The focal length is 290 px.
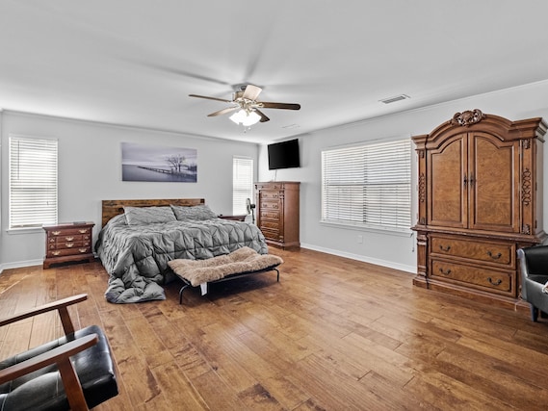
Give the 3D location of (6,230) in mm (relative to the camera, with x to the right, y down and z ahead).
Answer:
(-4188, 393, 4782)

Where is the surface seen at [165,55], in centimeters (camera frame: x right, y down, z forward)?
(-99, -137, 273)

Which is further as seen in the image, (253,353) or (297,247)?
(297,247)

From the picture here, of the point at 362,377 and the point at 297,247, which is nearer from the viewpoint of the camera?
the point at 362,377

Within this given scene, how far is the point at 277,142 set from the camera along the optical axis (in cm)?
701

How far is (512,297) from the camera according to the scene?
3.02 m

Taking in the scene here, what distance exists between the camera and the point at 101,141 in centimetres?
555

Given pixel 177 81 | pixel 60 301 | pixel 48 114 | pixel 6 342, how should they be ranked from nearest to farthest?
pixel 60 301, pixel 6 342, pixel 177 81, pixel 48 114

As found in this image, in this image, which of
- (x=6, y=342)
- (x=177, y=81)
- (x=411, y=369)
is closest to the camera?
(x=411, y=369)

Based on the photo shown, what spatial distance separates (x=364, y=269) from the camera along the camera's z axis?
4658 millimetres

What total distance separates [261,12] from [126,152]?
463cm

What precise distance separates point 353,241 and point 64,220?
5.14 metres

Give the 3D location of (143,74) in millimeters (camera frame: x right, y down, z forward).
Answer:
(-1369, -1383, 3167)

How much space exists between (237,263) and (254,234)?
1062 mm

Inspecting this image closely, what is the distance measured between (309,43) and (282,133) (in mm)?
3790

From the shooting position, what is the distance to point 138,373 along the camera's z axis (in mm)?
2061

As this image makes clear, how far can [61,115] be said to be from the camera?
4918 millimetres

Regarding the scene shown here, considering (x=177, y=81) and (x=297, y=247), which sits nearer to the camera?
(x=177, y=81)

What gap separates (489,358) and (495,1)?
8.22ft

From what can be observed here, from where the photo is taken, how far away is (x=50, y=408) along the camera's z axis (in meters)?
1.17

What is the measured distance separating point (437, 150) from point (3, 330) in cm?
489

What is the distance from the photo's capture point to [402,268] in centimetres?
458

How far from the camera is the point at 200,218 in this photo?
586 centimetres
